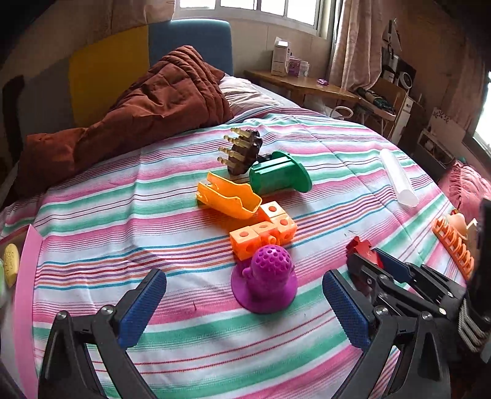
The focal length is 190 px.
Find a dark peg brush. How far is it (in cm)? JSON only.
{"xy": [242, 152], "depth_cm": 21.3}
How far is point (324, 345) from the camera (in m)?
0.11
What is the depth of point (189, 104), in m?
0.29
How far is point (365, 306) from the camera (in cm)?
6.8
